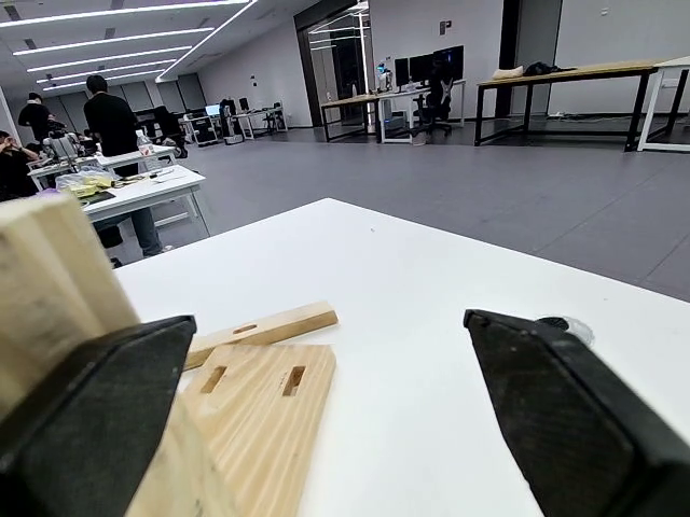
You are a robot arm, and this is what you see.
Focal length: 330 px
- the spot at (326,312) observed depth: 370 mm
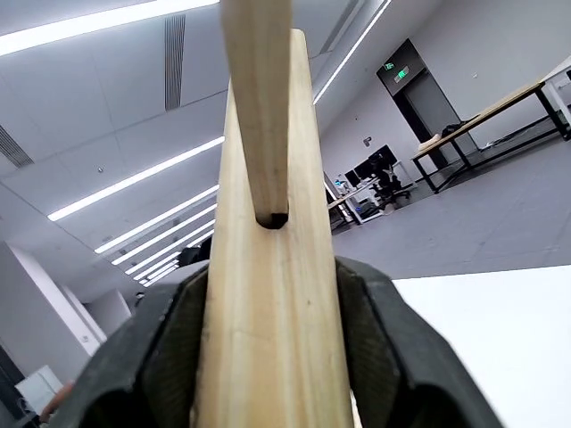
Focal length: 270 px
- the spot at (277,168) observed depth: 69 mm
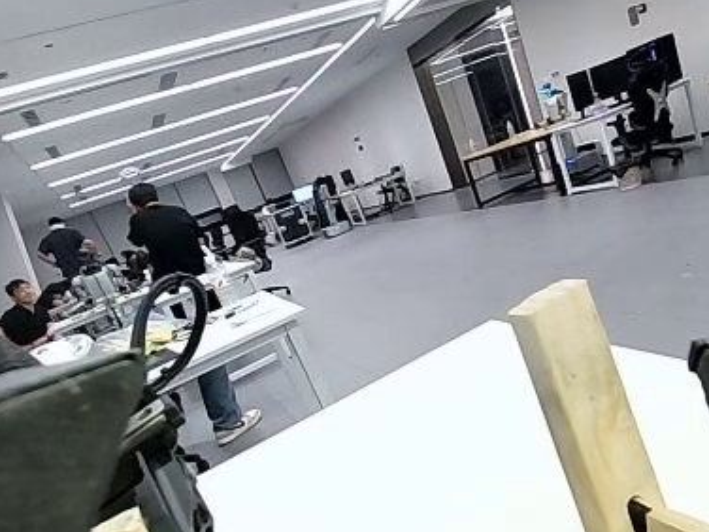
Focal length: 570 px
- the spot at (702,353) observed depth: 89 mm
